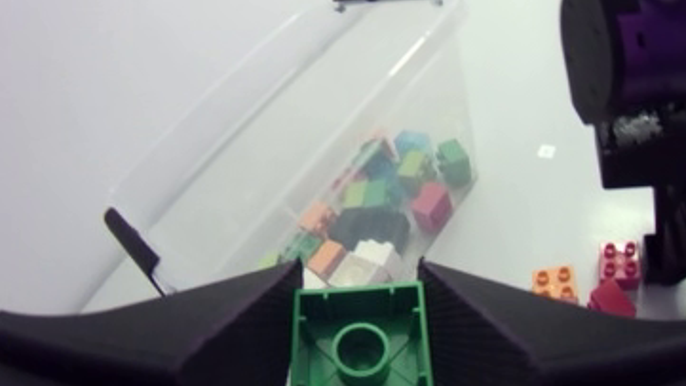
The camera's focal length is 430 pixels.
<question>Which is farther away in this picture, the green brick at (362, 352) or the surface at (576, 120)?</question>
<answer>surface at (576, 120)</answer>
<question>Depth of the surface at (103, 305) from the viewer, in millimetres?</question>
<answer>524</answer>
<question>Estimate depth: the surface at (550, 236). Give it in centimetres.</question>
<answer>32.2</answer>
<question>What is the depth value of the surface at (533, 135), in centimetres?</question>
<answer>40.1</answer>
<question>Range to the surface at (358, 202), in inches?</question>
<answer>10.6</answer>
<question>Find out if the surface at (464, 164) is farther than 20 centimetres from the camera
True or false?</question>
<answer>true</answer>
